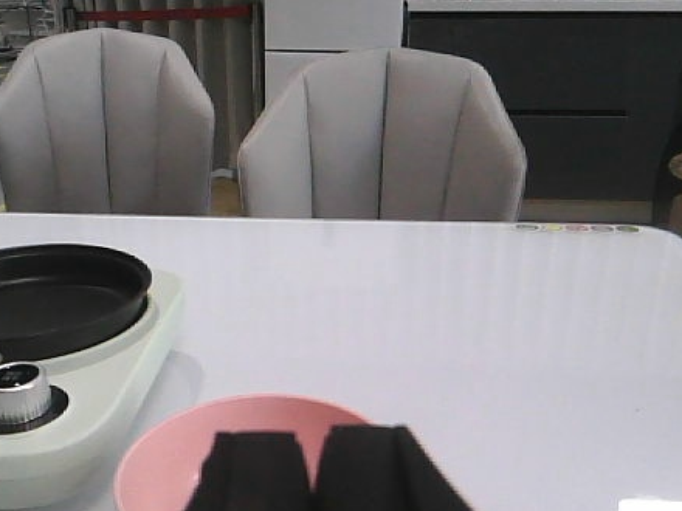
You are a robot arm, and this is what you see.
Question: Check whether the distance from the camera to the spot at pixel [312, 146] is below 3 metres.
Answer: yes

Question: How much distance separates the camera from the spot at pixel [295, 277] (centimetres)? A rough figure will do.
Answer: around 74 centimetres

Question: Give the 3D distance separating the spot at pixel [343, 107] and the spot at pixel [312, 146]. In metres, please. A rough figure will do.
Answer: around 0.09 metres

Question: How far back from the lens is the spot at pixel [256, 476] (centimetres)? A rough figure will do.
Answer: around 10 centimetres

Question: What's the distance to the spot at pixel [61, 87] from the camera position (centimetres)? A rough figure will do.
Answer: around 173 centimetres

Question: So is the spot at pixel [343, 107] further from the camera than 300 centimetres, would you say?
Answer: no

